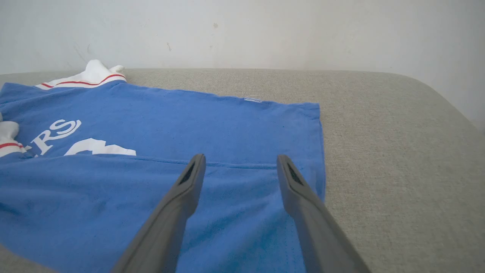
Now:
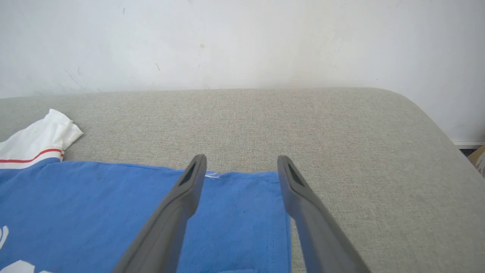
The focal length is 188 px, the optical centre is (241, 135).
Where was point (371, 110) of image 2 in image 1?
[390, 89]
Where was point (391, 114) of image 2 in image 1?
[411, 94]
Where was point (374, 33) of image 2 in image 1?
[392, 18]
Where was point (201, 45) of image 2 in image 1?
[215, 24]
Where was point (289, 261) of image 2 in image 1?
hidden
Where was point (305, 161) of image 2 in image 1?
[327, 130]
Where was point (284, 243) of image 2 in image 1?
hidden
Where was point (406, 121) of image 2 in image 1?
[427, 101]
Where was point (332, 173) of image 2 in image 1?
[356, 141]
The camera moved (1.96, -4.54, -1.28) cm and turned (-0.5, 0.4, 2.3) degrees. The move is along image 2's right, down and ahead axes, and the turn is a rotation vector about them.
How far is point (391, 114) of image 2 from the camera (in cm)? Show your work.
In image 1: (411, 94)
Lens distortion: too large to triangulate
Depth by eye ≈ 31.2 cm
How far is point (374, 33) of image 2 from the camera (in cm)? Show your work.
In image 1: (392, 18)
Lens distortion: too large to triangulate
Depth by eye ≈ 39.5 cm
